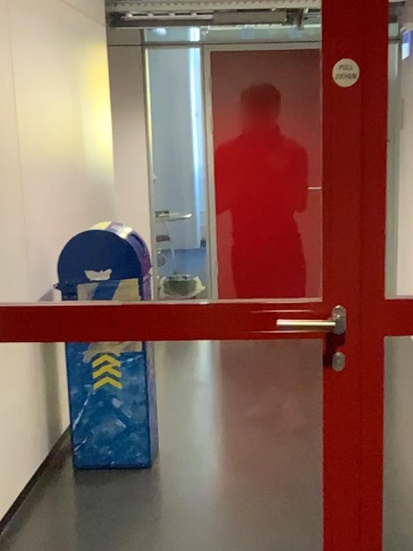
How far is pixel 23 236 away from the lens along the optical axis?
4364mm

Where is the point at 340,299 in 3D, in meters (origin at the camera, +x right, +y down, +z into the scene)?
(0.32, 0.06, 2.45)

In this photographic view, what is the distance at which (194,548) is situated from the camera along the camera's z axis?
12.4 feet

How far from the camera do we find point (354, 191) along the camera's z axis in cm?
242

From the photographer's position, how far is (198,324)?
8.20ft

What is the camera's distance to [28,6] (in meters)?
4.48

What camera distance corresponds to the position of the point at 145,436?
15.6 ft

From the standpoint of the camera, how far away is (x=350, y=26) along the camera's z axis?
2375mm

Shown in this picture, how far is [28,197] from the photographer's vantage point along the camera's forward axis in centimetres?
446

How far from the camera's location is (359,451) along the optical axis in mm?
2499

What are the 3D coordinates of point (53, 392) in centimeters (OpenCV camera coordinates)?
(-71, 54, 480)
